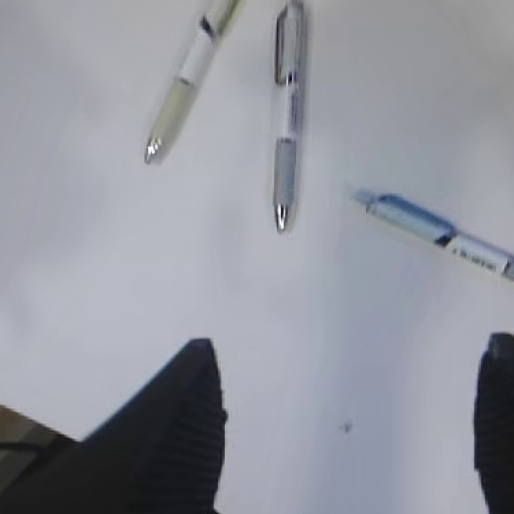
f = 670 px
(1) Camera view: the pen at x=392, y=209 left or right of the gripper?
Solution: Right for the pen at x=392, y=209.
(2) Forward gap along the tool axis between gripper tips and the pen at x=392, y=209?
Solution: Approx. 24.3 cm.
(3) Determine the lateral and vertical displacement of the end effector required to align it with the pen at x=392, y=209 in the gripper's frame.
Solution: The gripper should go 3.1 cm right and 8.0 cm down.
